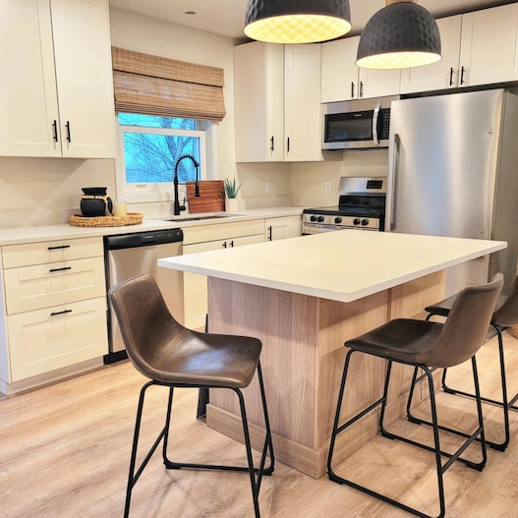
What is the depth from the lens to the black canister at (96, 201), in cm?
333.6
